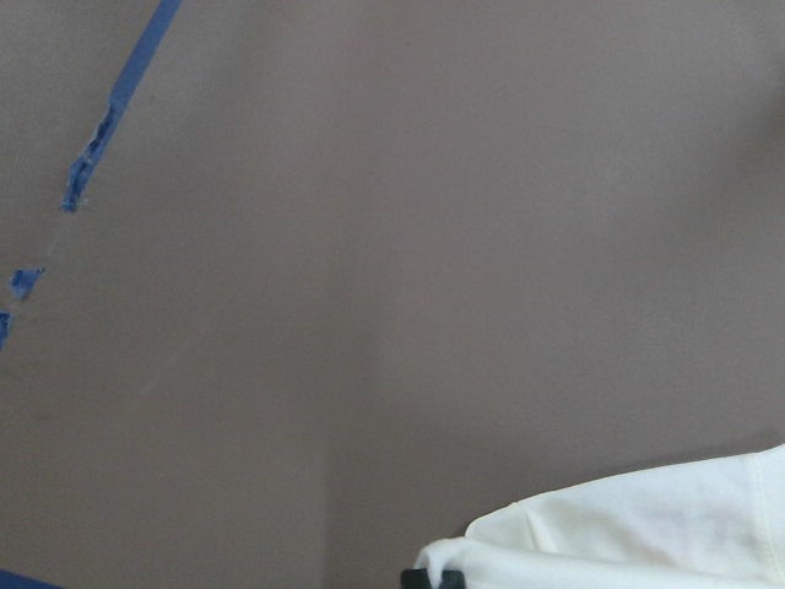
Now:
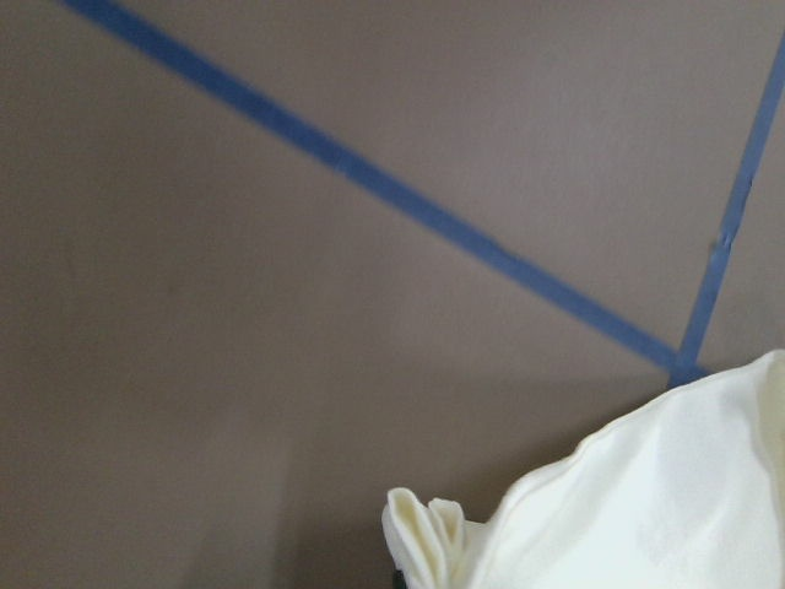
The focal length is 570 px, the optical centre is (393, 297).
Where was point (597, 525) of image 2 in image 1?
out of view
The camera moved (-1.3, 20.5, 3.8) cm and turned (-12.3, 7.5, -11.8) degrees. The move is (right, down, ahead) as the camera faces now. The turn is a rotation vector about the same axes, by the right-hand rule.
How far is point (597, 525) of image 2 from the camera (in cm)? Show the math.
In image 1: out of view, so can't triangulate
Depth ≈ 21.7 cm
